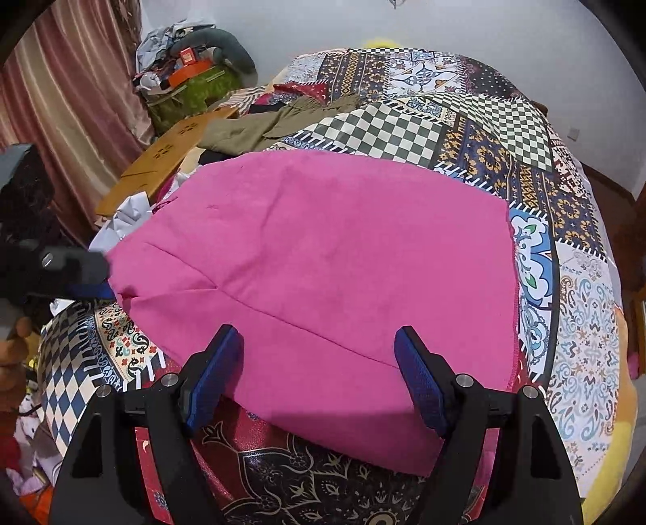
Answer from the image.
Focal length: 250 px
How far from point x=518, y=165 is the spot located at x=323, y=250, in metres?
0.353

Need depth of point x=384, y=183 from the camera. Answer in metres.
0.199

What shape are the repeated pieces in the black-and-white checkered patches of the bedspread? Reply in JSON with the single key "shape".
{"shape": "square"}

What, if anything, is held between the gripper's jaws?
Nothing

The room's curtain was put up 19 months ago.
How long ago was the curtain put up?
19 months ago

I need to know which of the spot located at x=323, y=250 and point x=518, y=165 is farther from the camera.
point x=518, y=165

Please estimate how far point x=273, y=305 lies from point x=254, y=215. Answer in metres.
0.074

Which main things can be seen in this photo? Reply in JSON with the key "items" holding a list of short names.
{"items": ["pink cloth", "patterned bedspread", "olive cloth", "striped curtain", "pile of clothes", "gripper jaws", "hand", "wall"]}

